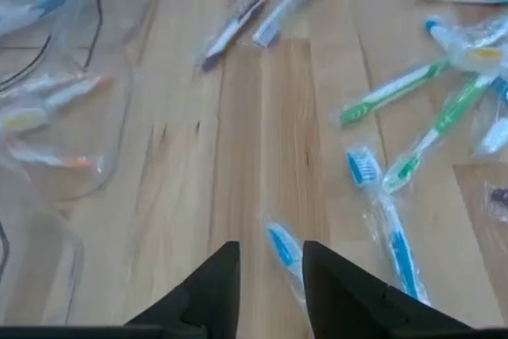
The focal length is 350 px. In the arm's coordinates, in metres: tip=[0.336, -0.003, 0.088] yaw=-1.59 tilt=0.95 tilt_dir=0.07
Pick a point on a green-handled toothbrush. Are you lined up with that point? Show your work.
Green-handled toothbrush: at (408, 83)
Going straight down, the gripper lands at: (285, 329)
Gap right in the picture ≈ 0.106 m
Gap up in the picture ≈ 0.174 m
Picture right, in the arm's axes = (cos(yaw), sin(yaw)) = (cos(-1.59), sin(-1.59)) = (-0.019, -1.000)
Picture up, in the arm's axes = (-sin(yaw), cos(yaw)) = (1.000, -0.019)
Move = gap right × picture right + gap up × picture up = 0.106 × (-0.019, -1.000) + 0.174 × (1.000, -0.019) = (0.172, -0.109) m
Target = tip + move = (0.336, -0.003) + (0.172, -0.109) = (0.508, -0.112) m
Distance to move = √(0.172² + (-0.109)²) = 0.204 m
Lined up (within 0.02 m)? 0.204 ≥ 0.02, so no
